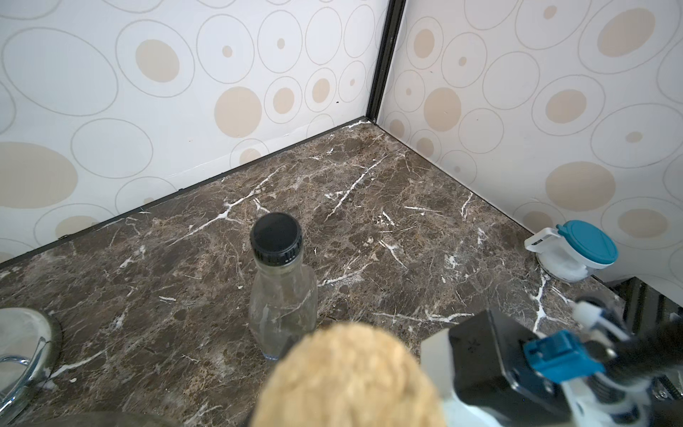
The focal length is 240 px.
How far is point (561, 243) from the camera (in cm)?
43.3
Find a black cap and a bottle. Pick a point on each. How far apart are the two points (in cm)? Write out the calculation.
Black cap: at (276, 236), depth ~ 13.2 cm
Bottle: at (283, 301), depth ~ 16.7 cm
Difference in the image plane ~ 4.6 cm
Depth difference = 16.7 - 13.2 = 3.5 cm
Straight-line distance = sqrt(difference in the image plane**2 + depth difference**2) = sqrt(4.6**2 + 3.5**2) = 5.8 cm
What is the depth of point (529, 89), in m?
0.488
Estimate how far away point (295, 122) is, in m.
0.629
